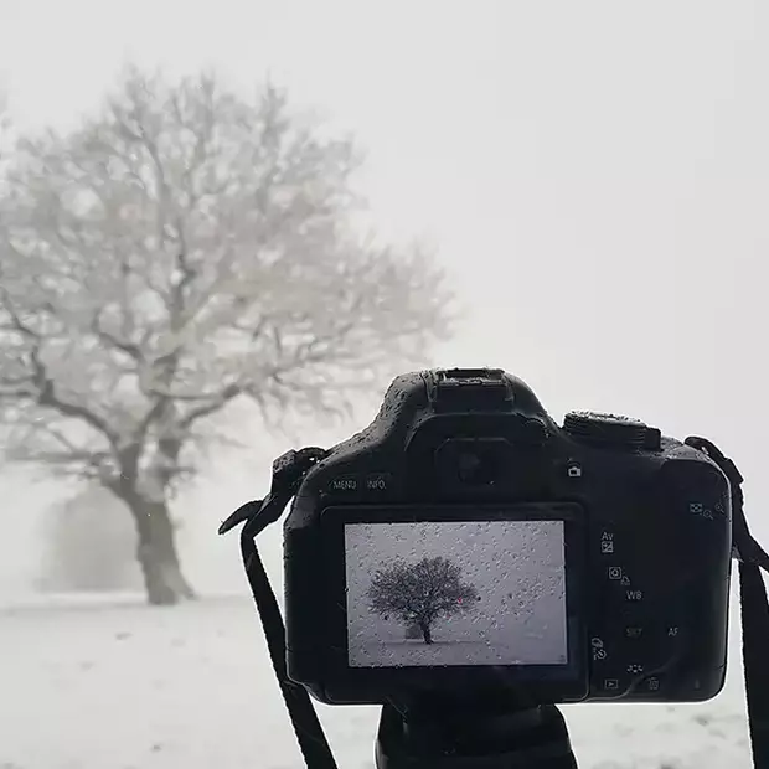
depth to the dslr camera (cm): 48.5
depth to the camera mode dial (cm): 49.8
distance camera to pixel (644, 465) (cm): 49.3
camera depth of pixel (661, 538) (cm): 49.0
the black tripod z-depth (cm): 49.9
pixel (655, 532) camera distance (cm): 49.0
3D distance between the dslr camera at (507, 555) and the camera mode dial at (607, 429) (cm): 4.9
